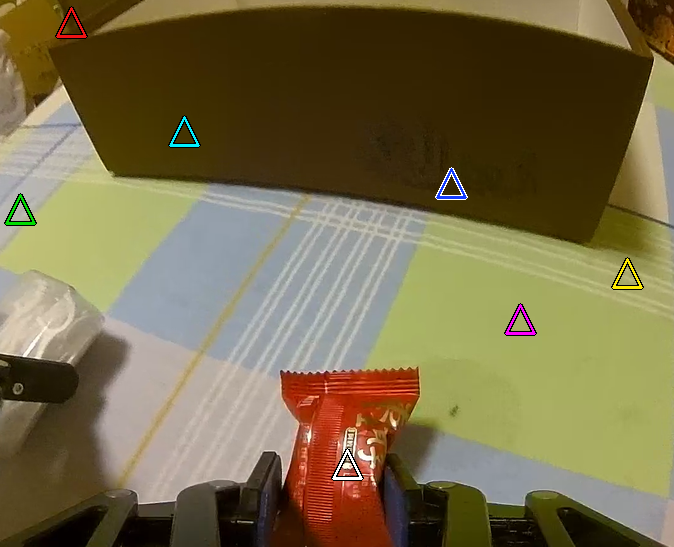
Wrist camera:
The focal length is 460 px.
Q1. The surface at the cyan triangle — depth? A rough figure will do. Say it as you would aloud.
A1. twenty-seven centimetres

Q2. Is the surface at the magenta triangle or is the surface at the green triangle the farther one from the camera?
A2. the surface at the green triangle

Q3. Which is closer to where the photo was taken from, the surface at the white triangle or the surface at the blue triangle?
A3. the surface at the white triangle

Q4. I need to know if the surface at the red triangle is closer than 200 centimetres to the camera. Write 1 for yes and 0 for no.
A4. 1

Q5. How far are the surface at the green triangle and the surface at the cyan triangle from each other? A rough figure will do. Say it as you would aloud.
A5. eighteen centimetres

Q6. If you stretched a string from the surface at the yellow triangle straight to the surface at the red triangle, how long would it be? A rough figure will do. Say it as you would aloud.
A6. one hundred twenty-seven centimetres

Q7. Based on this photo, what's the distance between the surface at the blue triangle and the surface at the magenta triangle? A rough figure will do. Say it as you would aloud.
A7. eight centimetres

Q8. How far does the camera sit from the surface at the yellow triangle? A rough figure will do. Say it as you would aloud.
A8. twenty-two centimetres

